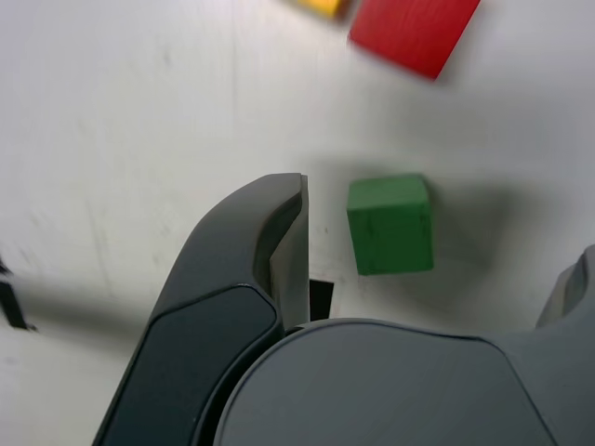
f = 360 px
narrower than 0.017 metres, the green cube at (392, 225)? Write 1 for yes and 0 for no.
0
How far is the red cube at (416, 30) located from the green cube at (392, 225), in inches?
3.2 inches
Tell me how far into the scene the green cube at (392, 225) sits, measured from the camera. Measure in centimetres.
16.6 centimetres
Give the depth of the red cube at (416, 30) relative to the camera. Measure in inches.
5.4 inches
